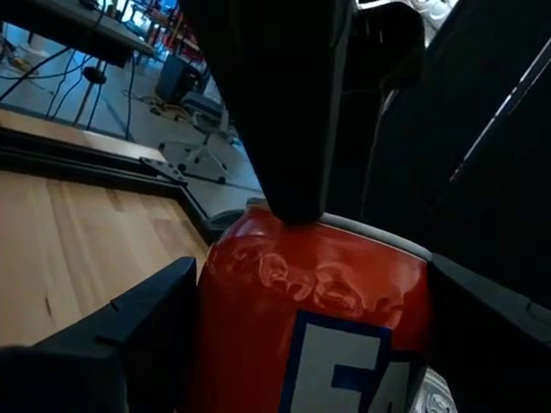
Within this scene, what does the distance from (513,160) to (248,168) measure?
297.3 cm

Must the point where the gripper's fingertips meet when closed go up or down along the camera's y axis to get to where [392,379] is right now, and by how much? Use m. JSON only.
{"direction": "down", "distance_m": 0.018}

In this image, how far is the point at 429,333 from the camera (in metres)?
0.09

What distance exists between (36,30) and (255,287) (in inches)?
30.61

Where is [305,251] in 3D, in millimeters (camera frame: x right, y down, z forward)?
(7, 10, 82)

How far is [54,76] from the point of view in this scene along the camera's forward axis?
3.21m

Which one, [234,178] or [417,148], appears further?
[234,178]

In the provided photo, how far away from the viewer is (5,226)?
0.33 metres

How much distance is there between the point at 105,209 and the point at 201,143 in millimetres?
3193

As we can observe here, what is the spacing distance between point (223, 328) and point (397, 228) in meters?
1.38

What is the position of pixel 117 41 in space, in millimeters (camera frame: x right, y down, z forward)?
(-312, -325, 725)

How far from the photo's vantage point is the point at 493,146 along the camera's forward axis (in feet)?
3.87

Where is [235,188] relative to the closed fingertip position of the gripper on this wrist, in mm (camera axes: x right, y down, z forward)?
(-353, -173, 3126)

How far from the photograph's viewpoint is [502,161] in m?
1.16

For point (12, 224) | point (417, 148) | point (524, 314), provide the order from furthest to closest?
point (417, 148) > point (12, 224) > point (524, 314)

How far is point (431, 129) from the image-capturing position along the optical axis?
1.31 m

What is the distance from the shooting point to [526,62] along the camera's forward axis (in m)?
1.12

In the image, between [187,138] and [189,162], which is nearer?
[189,162]

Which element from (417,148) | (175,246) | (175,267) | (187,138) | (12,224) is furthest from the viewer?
(187,138)

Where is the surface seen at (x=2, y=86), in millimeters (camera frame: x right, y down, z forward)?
(-2063, -908, 2743)

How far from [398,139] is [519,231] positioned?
19.70 inches

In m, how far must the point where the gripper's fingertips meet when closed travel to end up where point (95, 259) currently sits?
0.31

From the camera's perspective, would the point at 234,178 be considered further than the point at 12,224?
Yes

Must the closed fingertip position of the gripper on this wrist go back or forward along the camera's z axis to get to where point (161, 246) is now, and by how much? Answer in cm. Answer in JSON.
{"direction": "forward", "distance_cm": 32.0}

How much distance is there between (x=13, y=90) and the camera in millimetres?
2725

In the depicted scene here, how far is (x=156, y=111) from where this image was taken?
3.87 meters

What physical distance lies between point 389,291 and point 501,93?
1331mm
